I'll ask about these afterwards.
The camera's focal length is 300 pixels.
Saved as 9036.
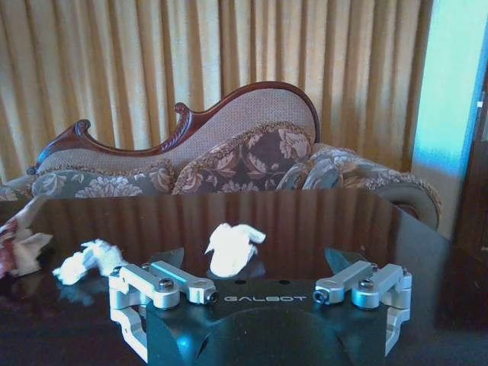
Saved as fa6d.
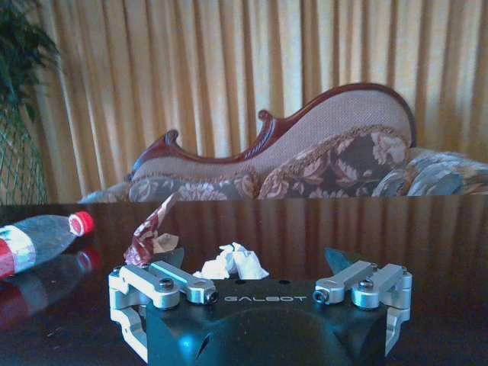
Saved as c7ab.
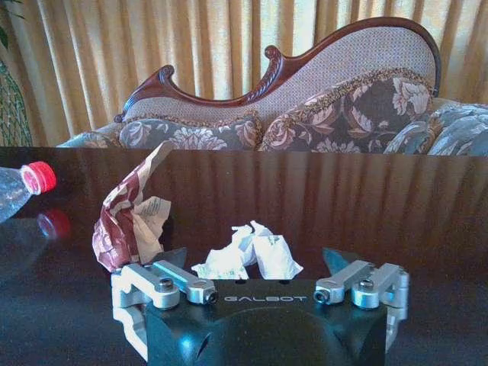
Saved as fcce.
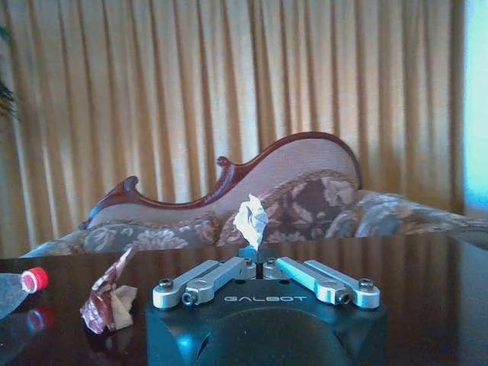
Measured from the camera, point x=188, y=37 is 2.2 m away.
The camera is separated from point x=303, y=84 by 2.3 m.
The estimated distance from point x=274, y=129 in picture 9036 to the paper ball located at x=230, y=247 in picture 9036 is 1.2 m.
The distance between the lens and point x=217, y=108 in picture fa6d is 2.2 m.
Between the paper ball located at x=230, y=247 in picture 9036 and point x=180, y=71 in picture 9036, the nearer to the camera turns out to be the paper ball located at x=230, y=247 in picture 9036.
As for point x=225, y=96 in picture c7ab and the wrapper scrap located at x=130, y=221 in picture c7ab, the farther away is point x=225, y=96 in picture c7ab.
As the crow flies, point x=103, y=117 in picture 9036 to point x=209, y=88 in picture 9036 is 0.8 m.
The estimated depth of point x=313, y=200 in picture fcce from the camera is 1.5 m.
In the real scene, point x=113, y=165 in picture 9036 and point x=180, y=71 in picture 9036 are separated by 0.9 m, point to point.
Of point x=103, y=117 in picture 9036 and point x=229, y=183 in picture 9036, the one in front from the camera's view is point x=229, y=183 in picture 9036.
